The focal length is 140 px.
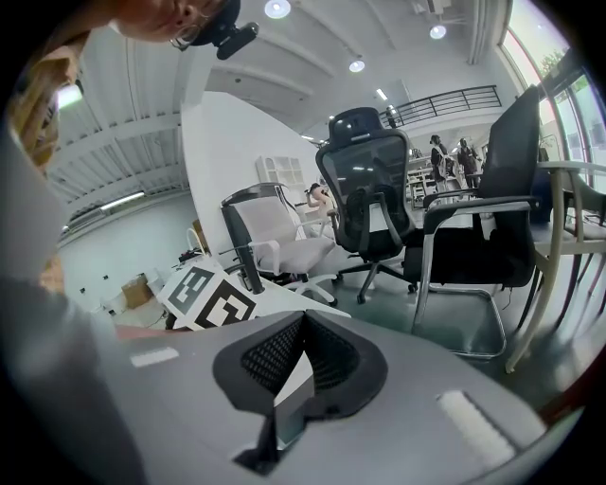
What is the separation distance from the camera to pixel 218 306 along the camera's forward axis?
0.119 metres

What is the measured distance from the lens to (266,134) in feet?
8.835

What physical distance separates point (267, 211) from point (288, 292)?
2.891 feet

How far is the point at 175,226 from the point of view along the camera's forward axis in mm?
3431

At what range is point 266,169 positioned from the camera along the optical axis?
2558 mm

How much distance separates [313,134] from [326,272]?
6.892 m

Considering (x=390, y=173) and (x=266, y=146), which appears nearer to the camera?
(x=390, y=173)

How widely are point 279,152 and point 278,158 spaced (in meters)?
0.309

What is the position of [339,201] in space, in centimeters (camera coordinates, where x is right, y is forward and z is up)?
(21.0, 83.4, 23.6)

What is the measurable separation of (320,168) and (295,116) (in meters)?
6.834

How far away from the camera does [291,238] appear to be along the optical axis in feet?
4.201

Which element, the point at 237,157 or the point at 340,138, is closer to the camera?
the point at 340,138

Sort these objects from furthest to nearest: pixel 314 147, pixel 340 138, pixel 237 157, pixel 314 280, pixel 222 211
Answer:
1. pixel 314 147
2. pixel 237 157
3. pixel 222 211
4. pixel 314 280
5. pixel 340 138

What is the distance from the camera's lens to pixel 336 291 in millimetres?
1111

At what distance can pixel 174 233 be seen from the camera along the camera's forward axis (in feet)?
11.228

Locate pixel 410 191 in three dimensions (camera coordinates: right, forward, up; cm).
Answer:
(316.4, 359.1, 145.1)

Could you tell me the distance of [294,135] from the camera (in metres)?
3.230

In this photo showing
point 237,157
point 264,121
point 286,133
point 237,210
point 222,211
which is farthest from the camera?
point 286,133

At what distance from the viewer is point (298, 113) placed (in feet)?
16.411

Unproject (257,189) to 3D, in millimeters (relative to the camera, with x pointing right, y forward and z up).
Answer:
(-446, 1264, 473)

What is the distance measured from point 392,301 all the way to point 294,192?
107.32 inches

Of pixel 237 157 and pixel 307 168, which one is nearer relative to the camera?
pixel 237 157

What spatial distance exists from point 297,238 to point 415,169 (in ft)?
16.278
